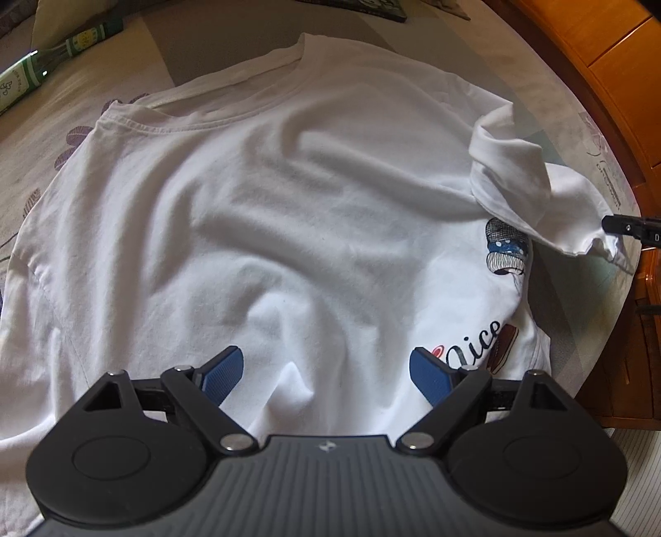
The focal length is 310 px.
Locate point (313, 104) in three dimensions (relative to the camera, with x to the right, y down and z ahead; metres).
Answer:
(-0.011, -0.144, 0.227)

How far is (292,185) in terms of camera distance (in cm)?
20.7

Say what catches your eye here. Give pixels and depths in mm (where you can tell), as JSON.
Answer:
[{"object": "striped bedsheet", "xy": [198, 62], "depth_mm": 216}, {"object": "green glass bottle", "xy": [45, 66]}]

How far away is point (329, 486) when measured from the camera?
0.155ft

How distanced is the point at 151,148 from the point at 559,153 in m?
0.485

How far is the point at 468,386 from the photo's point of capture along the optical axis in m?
0.083

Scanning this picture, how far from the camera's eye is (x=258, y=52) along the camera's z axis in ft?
0.767

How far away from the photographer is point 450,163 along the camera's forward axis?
24.8 cm

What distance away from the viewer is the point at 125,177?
0.184m

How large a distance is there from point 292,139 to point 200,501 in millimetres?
228

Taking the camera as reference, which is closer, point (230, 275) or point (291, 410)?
point (291, 410)

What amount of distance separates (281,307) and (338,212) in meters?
0.078

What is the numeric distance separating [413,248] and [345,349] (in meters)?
0.089

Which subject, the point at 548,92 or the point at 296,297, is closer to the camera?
the point at 296,297

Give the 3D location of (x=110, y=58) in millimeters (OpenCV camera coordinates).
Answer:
(-223, -228, 194)

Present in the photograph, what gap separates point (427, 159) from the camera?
0.794 ft

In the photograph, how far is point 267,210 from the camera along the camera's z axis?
196 mm

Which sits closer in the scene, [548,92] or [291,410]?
[291,410]
